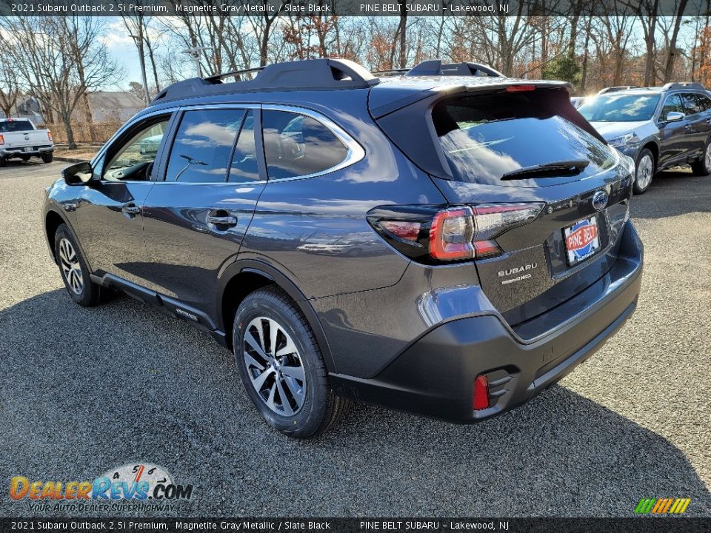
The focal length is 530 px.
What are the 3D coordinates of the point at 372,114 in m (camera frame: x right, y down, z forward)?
(0.07, -0.67, 2.37)

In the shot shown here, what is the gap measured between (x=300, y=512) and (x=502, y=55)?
27557 mm

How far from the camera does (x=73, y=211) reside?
443 cm

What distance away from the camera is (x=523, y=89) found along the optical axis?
263 cm

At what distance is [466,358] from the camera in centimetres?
205

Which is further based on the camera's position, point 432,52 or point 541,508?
point 432,52

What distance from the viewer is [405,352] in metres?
2.18

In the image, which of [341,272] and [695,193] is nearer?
[341,272]

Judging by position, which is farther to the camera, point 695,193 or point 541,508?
point 695,193

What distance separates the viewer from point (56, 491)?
2535 mm

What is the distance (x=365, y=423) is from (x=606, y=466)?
3.97ft

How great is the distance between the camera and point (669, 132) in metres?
9.34

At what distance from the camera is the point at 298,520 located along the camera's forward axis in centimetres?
232

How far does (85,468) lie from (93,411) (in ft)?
1.82

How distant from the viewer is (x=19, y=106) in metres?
79.2

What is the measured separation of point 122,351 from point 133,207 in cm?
111

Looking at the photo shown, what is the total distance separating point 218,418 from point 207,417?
0.07 meters

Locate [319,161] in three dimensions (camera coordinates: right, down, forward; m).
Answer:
(-0.17, -0.49, 2.52)

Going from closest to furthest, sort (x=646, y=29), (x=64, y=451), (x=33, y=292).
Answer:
(x=64, y=451), (x=33, y=292), (x=646, y=29)

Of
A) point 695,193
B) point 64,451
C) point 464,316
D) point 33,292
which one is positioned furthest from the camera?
point 695,193

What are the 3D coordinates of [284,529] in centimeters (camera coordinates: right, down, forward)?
(-30, 112, 228)

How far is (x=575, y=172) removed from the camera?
2.48 m

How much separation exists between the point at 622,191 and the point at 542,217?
2.77 feet
